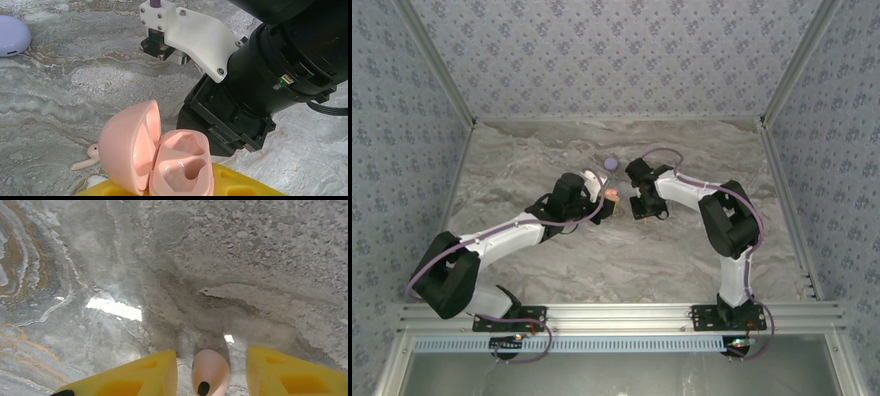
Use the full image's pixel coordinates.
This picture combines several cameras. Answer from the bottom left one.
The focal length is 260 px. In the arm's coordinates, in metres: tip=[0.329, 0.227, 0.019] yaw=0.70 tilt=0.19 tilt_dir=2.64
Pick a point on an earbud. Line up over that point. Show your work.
Earbud: pixel (209, 376)
Going straight down, the gripper lands at: (211, 360)
Error right in the image: about -0.001 m
Error up in the image: about -0.002 m
Image right, in the arm's axes = (cos(yaw), sin(yaw)) = (cos(0.70), sin(0.70)) = (0.765, 0.644)
Image up, in the arm's axes = (-sin(yaw), cos(yaw)) = (-0.644, 0.765)
Move = error right * image right + error up * image up = -0.001 * (0.765, 0.644) + (-0.002) * (-0.644, 0.765) = (0.001, -0.002) m
Goal = tip + move = (0.329, 0.227) + (0.001, -0.002) = (0.330, 0.225) m
Distance to move = sqrt(0.001^2 + (-0.002)^2) = 0.002 m
Already lined up (within 0.02 m)? 0.002 < 0.02, so yes
